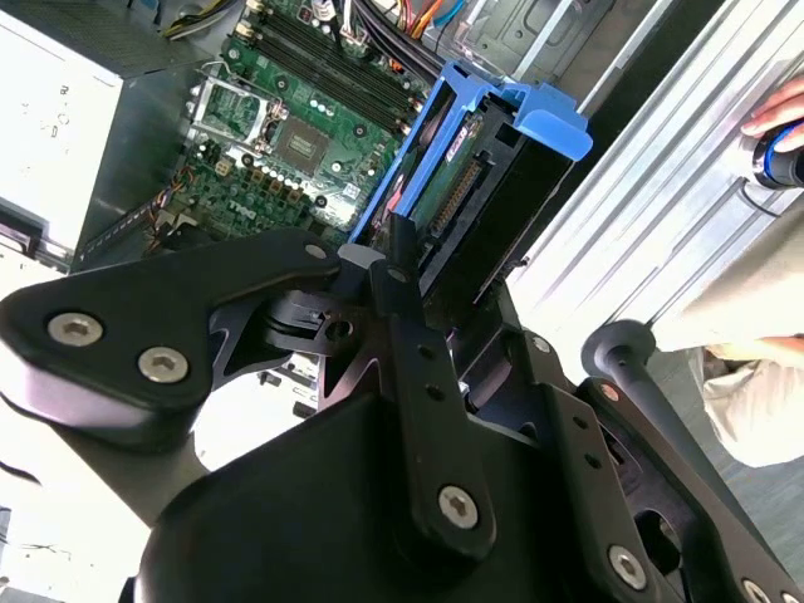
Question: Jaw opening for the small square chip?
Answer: About 4.1 centimeters.

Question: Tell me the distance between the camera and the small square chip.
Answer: About 43.8 centimeters.

